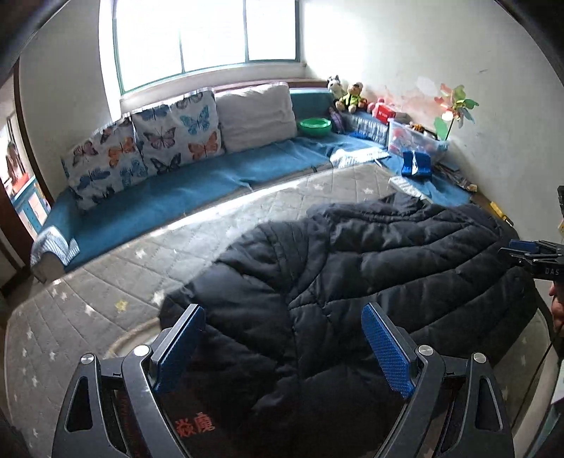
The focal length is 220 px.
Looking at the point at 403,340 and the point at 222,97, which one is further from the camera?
the point at 222,97

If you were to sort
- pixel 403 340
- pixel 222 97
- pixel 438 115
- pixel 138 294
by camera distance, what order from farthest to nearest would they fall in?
1. pixel 222 97
2. pixel 438 115
3. pixel 138 294
4. pixel 403 340

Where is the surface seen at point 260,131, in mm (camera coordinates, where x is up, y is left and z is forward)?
(800, 162, 1383)

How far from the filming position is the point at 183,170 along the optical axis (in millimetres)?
1265

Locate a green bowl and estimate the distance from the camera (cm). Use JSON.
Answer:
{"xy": [314, 126], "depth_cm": 145.8}

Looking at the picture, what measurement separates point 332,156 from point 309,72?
4.430ft

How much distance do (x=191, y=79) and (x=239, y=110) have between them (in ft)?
2.80

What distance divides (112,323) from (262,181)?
0.99 m

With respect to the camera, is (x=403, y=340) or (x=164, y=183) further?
(x=164, y=183)

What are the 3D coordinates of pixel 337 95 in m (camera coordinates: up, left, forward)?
(1.289, -0.472, 1.512)

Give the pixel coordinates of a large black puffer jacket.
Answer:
(353, 275)

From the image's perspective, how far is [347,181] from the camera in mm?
473

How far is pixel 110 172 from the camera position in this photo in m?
1.03

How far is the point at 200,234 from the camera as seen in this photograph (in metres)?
0.35

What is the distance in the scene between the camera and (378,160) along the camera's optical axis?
117.6 centimetres

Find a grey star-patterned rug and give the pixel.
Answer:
[88, 282]

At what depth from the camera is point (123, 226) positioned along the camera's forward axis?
908 millimetres

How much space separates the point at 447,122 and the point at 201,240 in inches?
55.94

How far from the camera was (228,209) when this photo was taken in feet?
1.28

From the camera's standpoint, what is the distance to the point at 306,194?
0.42 metres

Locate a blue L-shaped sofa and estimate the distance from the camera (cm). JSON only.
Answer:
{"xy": [169, 197], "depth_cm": 105.5}
